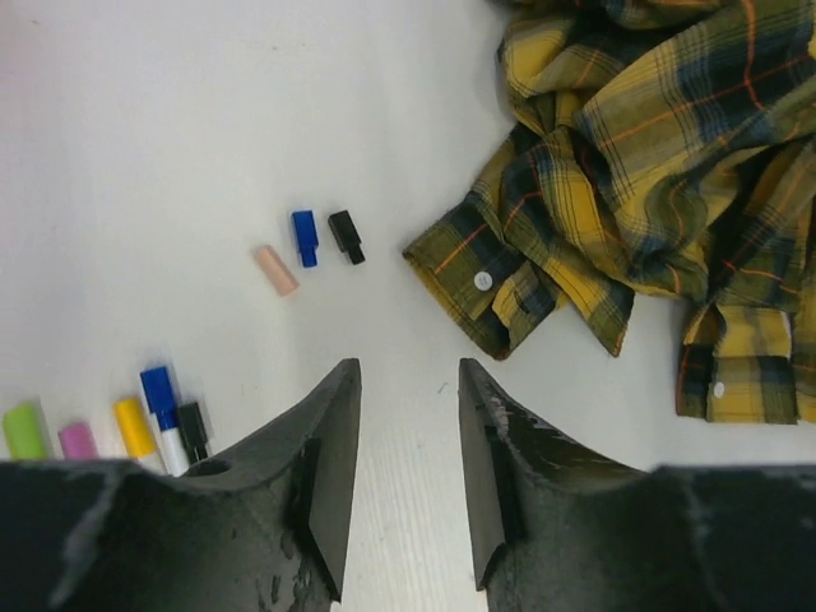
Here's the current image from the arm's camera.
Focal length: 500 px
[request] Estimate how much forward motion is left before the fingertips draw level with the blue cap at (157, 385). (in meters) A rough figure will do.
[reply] 0.05 meters.
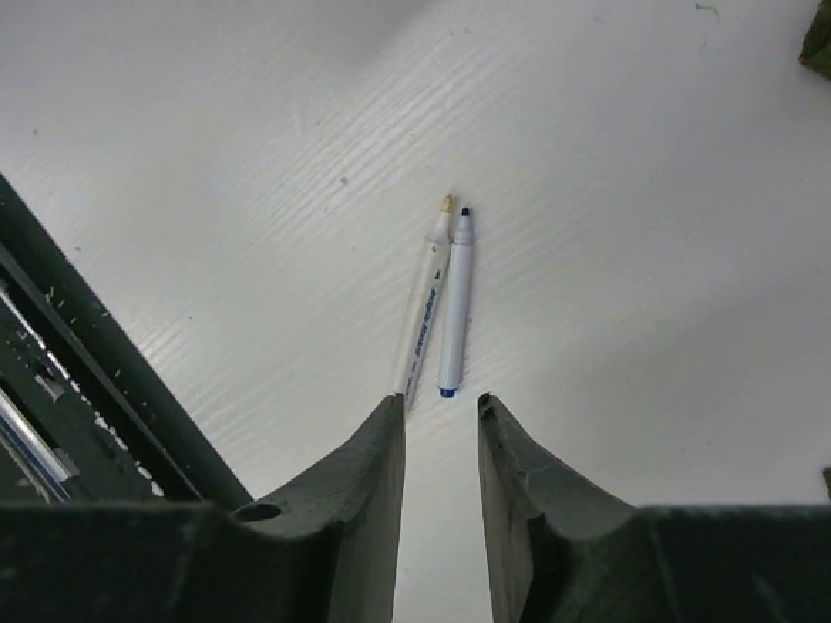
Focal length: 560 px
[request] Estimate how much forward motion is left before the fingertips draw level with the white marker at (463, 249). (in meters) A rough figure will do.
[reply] 0.10 meters.
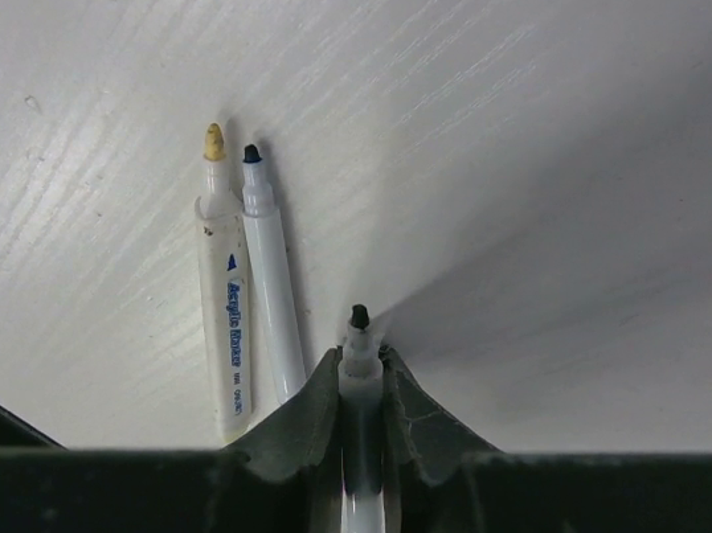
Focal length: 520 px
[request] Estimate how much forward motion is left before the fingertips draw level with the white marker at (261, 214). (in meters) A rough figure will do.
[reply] 0.01 meters.
